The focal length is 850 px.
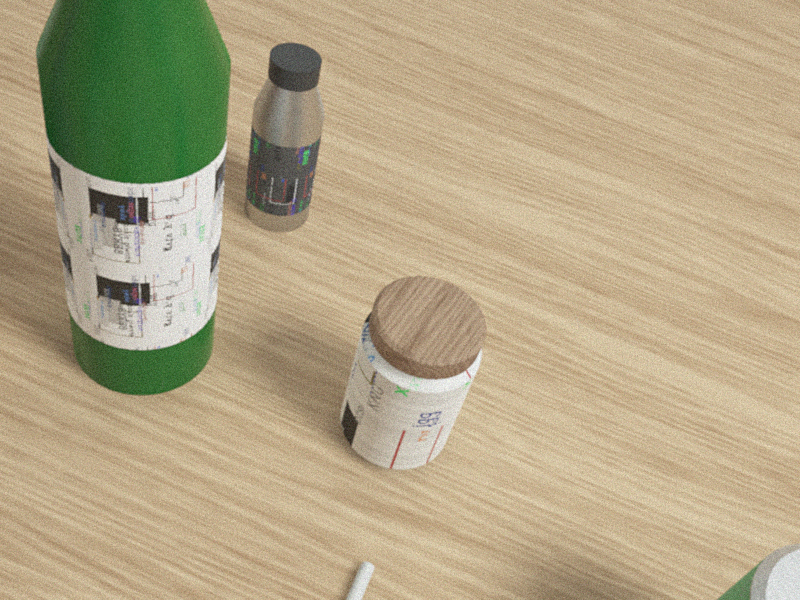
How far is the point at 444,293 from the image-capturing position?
16.49 inches

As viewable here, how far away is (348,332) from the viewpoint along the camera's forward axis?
1.693 feet

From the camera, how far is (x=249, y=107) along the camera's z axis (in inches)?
25.35

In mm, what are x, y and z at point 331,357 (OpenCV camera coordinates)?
(-40, 34, 501)

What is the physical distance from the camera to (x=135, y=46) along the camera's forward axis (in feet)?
1.028

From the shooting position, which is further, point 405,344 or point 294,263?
point 294,263

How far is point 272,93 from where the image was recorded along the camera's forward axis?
49.3 cm

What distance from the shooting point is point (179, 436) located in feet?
1.463

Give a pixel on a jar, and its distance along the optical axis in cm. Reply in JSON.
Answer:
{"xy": [412, 371], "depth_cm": 39.5}

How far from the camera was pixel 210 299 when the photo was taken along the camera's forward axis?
43.9cm

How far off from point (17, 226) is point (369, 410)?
0.845 feet

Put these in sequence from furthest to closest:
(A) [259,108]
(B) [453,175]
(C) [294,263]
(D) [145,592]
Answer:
(B) [453,175] > (C) [294,263] > (A) [259,108] > (D) [145,592]

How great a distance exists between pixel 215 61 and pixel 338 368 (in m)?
0.210

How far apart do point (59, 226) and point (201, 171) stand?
0.080m

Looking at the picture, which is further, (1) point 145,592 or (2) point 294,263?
(2) point 294,263

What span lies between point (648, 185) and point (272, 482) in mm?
403

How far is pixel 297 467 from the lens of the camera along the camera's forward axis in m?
0.448

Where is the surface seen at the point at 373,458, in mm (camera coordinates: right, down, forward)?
(-14, 84, 449)
